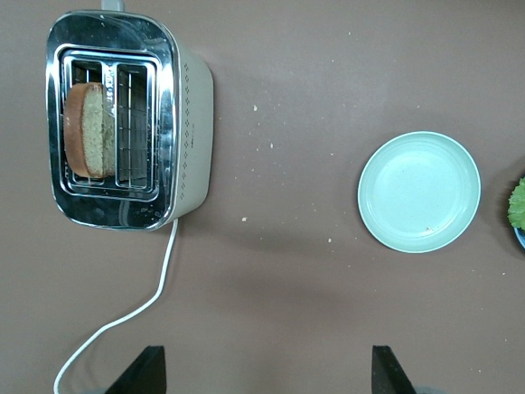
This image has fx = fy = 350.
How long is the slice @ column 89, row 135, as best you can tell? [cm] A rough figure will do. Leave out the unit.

10

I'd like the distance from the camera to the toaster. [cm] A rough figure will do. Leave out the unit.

39

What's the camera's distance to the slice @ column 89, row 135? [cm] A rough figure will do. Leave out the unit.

37

